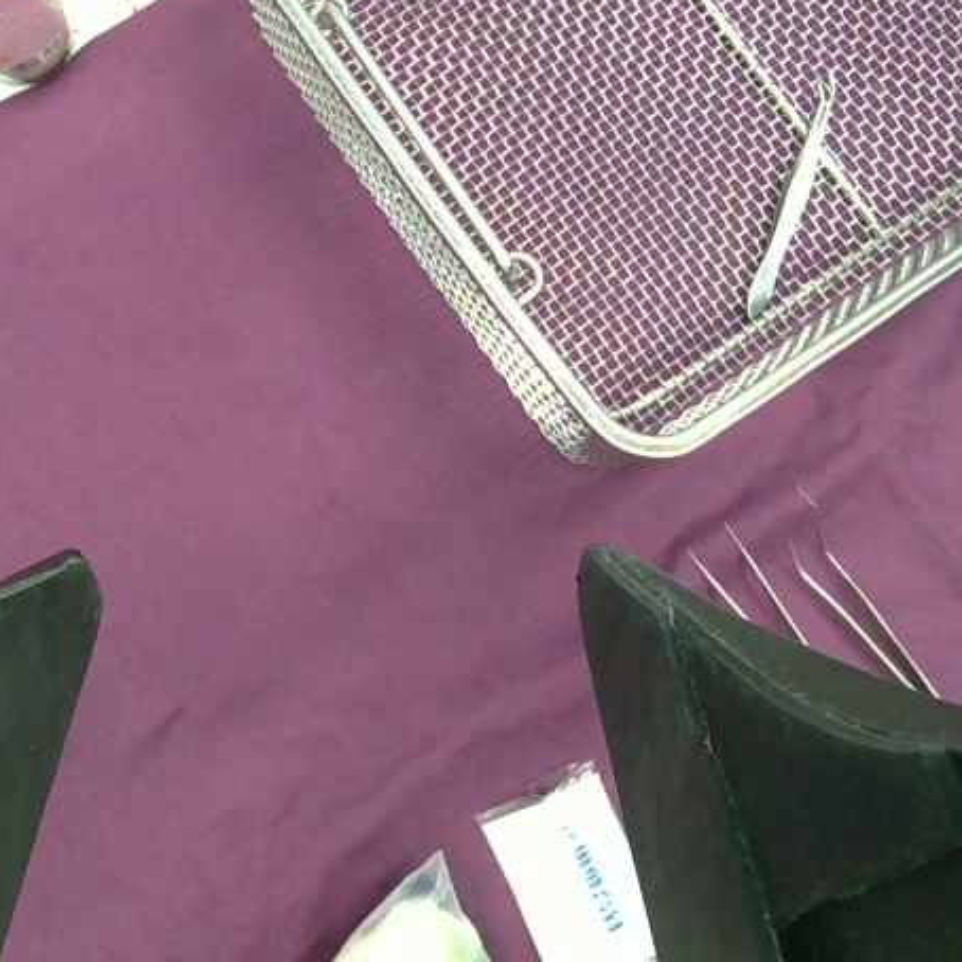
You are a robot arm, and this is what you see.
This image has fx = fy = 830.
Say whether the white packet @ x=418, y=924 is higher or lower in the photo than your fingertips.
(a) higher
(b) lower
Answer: b
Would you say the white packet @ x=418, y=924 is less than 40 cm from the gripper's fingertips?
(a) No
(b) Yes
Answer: b
